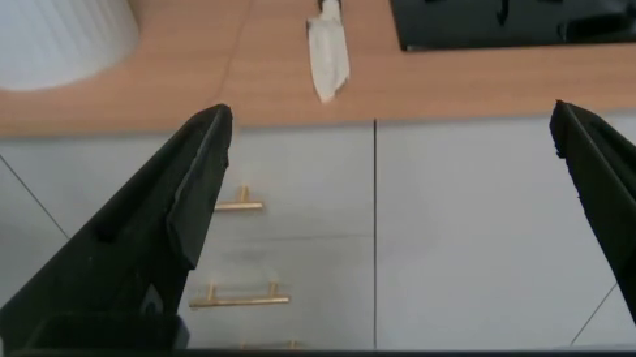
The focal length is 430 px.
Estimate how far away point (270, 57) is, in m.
0.480
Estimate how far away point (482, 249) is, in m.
0.636
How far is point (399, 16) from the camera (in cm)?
53.8
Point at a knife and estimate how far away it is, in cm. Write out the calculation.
Location: (327, 38)
Opposite edges: (307, 41), (346, 37)
Span in the image = √((346 − 307)² + (41 − 37)²) = 39 px
Real span ≈ 4.4 cm
Depth = focal length × real span / span in the image = 430 × 4.4 / 39 = 48.5 cm
